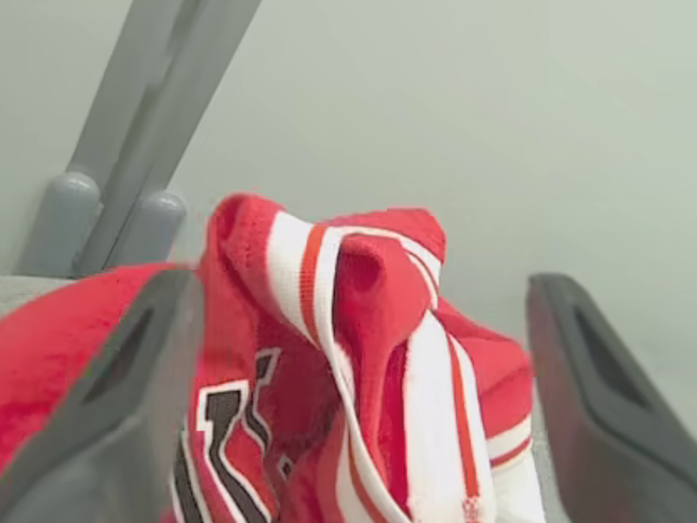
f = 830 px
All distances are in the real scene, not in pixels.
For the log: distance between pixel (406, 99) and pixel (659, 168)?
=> That's roughly 11.4 in.
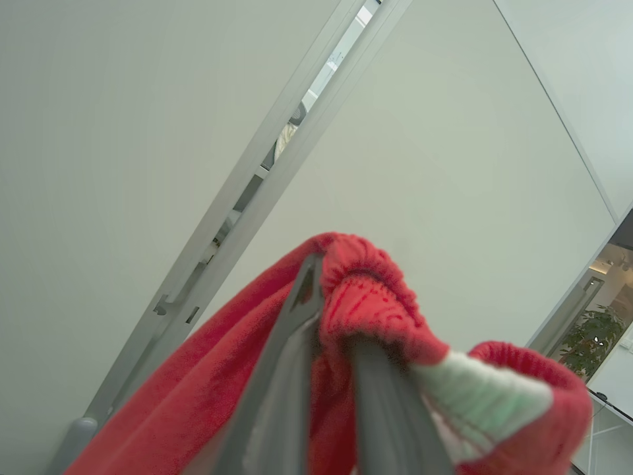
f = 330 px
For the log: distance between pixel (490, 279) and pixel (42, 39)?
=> That's roughly 37.6 in.
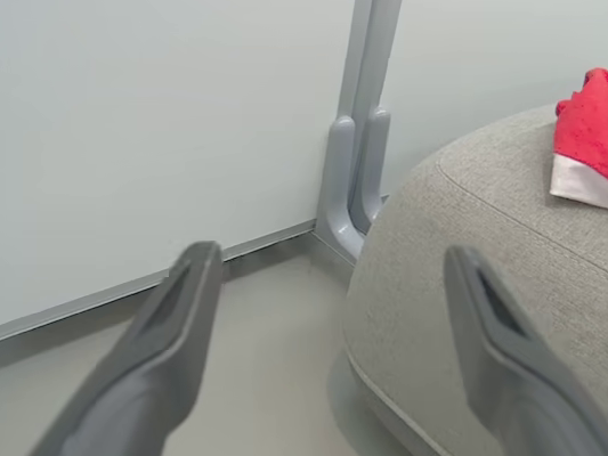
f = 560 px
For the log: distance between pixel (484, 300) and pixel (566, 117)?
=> That's roughly 14.8 in.
